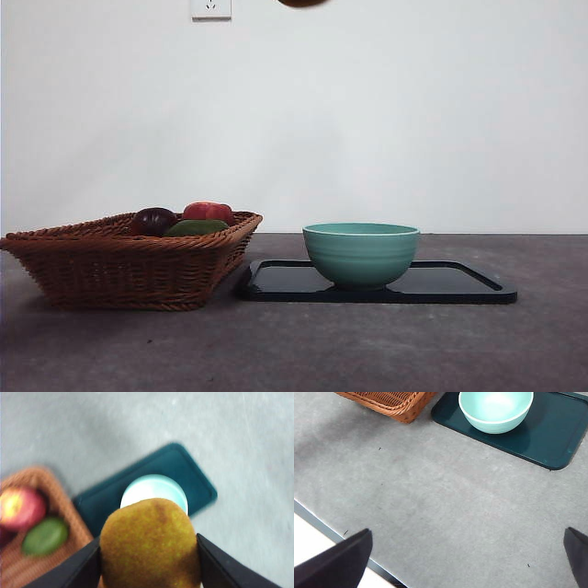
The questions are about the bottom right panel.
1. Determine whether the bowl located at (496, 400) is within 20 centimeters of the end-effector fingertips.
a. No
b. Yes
a.
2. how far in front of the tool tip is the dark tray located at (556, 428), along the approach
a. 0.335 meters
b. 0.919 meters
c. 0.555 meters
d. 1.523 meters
a.
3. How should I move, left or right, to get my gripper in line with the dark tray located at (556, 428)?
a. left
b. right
b.
